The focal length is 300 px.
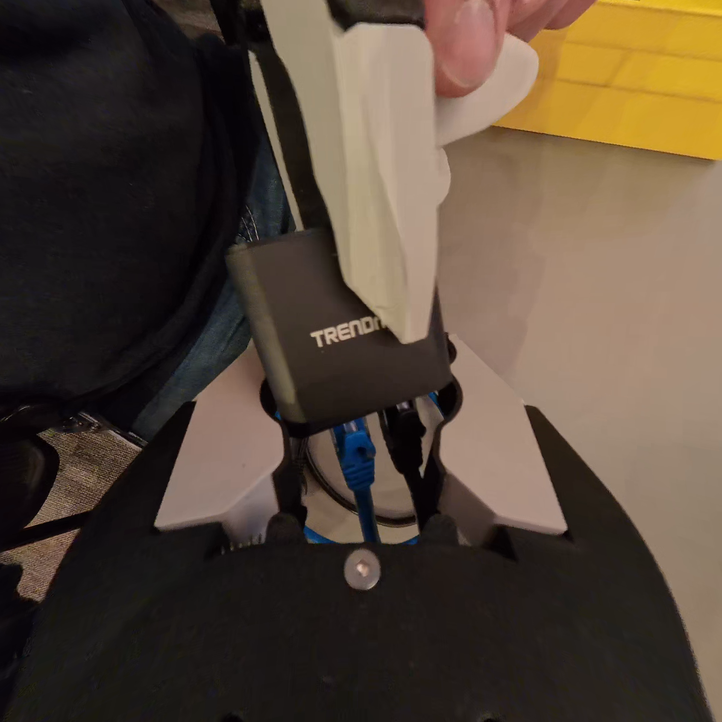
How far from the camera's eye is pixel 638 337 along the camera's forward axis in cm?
25.4

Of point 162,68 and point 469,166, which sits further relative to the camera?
point 469,166

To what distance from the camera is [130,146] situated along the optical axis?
188 millimetres

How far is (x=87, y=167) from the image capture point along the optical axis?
0.17 meters

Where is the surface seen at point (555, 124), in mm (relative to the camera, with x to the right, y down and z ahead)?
(175, -214, 273)

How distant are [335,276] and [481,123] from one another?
0.161ft

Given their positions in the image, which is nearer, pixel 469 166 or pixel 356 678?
pixel 356 678

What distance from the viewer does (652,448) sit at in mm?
240

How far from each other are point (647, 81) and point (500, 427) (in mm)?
316

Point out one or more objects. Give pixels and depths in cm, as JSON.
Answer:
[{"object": "switch", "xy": [343, 367], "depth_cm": 8.0}, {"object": "black plug", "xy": [406, 433], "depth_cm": 9.8}, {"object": "yellow block", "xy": [625, 78], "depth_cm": 22.4}, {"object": "blue plug", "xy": [357, 449], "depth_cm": 9.6}]

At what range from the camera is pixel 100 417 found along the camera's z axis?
28.0 cm

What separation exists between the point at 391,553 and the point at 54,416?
285 mm

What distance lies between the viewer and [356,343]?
3.13 inches

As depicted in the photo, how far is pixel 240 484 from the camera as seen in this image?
0.07 metres

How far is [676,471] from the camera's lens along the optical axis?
0.24 metres

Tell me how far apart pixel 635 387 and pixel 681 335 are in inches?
2.37

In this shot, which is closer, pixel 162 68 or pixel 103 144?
pixel 103 144

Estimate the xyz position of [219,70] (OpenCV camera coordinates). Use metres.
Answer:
(-0.136, -0.280, 0.292)
